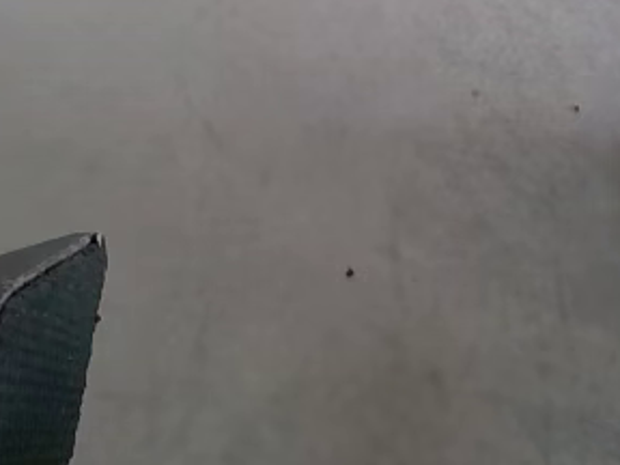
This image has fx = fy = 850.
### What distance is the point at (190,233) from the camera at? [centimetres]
Around 13.1 centimetres.

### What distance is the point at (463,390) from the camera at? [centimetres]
Around 12.3 centimetres.

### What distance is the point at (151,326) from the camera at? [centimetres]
Around 11.6 centimetres.

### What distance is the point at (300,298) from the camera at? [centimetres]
Around 12.8 centimetres.

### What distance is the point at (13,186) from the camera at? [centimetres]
Around 12.9 centimetres.

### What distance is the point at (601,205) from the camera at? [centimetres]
Around 15.0 centimetres.

